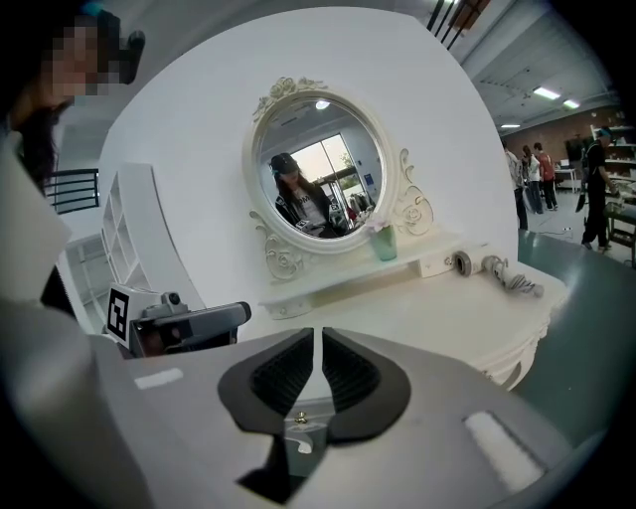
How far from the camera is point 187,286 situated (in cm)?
73.8

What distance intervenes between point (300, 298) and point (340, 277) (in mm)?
149

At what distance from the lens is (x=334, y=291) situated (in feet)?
1.721

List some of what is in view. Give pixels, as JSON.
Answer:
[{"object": "dryer", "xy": [461, 263]}]

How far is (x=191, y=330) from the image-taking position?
114 mm

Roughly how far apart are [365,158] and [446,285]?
0.479 metres

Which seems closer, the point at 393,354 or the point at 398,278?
the point at 393,354

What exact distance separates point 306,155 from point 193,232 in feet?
2.217

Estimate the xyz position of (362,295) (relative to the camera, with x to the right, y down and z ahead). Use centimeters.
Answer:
(14.1, 14.0, 47.4)

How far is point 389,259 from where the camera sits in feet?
1.417

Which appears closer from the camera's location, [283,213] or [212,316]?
[212,316]

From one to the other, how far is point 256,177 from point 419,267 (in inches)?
25.15

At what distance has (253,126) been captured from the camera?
1.407ft

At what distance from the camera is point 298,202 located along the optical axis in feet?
1.770

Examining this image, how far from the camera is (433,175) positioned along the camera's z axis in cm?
40.9

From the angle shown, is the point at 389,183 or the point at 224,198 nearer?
the point at 389,183

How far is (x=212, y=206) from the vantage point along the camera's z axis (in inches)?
22.68

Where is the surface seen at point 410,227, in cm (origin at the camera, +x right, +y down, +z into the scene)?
(31.5, -9.0, 46.7)
